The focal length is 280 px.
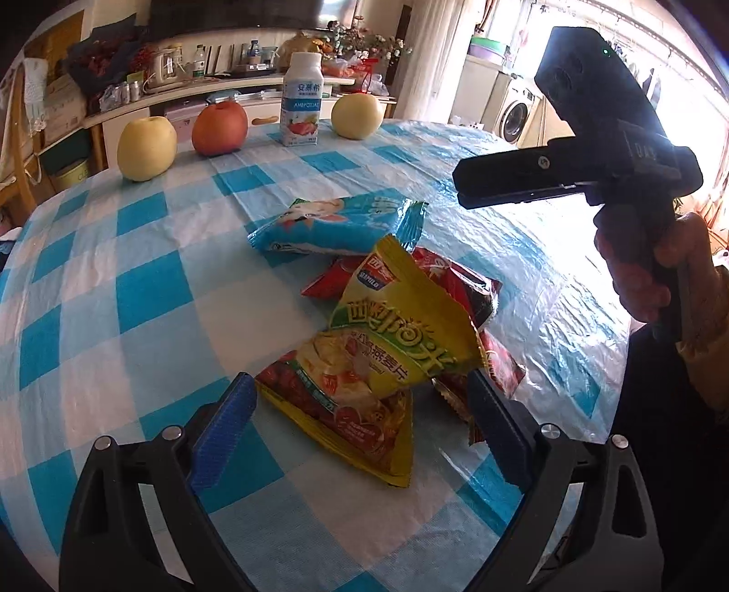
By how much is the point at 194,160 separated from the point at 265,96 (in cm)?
121.7

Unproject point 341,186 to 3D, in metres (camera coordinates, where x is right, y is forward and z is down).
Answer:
(-0.019, 0.269, -0.112)

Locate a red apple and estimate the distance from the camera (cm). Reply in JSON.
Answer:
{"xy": [220, 129], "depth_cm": 25.8}

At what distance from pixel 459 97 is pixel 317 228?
255.8 centimetres

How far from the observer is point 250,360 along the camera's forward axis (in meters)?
0.133

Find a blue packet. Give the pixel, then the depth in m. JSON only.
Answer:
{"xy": [337, 223], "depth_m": 0.159}

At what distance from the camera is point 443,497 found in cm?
10.2

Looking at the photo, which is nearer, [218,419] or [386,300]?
[218,419]

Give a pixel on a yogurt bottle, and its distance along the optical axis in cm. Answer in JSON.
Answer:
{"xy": [301, 98], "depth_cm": 28.3}

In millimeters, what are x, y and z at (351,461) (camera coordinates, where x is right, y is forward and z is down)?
(-4, 103, 69)

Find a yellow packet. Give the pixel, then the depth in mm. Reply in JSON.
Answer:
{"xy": [383, 360], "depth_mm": 110}

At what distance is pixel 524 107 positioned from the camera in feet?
5.962

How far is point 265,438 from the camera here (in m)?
0.109

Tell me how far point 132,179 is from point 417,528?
1.296 ft

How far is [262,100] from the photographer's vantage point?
1081 millimetres

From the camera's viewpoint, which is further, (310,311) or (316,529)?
(310,311)

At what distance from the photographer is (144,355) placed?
0.388 ft

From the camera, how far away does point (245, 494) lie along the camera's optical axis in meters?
0.089

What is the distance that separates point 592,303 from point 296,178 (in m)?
0.350

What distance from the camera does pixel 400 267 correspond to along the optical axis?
13.0 centimetres

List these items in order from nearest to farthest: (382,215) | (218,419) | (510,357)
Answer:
(218,419), (510,357), (382,215)
